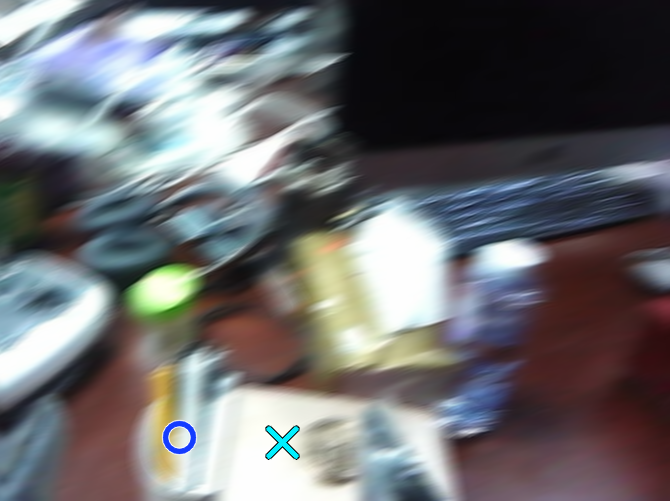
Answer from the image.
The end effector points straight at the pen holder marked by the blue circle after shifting 5.0 centimeters left and 27.0 centimeters down.
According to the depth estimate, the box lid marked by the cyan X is 40.9 centimeters from the camera.
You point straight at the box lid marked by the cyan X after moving 1.8 centimeters right and 28.3 centimeters down.
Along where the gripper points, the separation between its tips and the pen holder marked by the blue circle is 18.8 centimeters.
